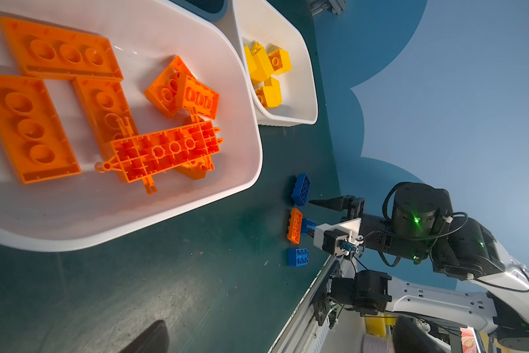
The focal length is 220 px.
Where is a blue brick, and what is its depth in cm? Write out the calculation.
Location: (301, 188)
Opposite edges: (297, 205), (306, 175)
Size in pixels = √((306 − 297)² + (205 − 175)²) = 31 px
Physical size ≈ 7.0 cm
Depth = focal length × physical size / size in pixels = 220 × 7.0 / 31 = 49.7 cm
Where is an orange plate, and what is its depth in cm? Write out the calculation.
Location: (54, 52)
Opposite edges: (55, 78), (65, 29)
Size in pixels = √((65 − 55)² + (78 − 29)²) = 50 px
Physical size ≈ 3.8 cm
Depth = focal length × physical size / size in pixels = 220 × 3.8 / 50 = 16.7 cm
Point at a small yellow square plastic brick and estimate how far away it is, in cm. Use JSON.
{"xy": [279, 57], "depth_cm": 41.5}
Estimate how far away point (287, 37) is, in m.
0.41
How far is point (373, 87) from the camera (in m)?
0.70
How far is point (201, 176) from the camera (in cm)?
26.5
